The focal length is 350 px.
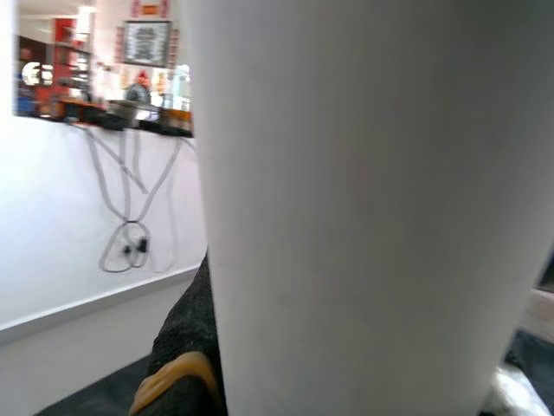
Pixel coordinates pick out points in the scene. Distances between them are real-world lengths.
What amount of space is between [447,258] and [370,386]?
1.02 inches

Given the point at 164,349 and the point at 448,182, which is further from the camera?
the point at 164,349

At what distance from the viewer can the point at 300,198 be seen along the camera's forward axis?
51mm

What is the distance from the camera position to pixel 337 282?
0.176ft

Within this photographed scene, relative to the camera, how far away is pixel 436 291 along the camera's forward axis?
0.171 ft

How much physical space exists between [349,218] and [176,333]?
0.043 metres

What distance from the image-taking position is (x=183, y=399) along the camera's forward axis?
0.060 metres

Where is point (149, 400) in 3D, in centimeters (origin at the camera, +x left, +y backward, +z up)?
(2.2, -6.0, -3.3)

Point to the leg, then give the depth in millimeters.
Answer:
(363, 217), 50 millimeters

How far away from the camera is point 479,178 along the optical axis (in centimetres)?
4.7

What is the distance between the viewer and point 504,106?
44 mm

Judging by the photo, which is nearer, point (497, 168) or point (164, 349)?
point (497, 168)

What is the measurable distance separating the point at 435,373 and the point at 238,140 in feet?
0.164

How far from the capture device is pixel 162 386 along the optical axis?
2.43 inches

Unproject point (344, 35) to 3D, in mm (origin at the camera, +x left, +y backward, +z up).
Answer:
(-8, -43, 21)

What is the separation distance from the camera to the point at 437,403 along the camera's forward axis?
6.1cm

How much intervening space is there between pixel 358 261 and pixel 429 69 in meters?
0.027
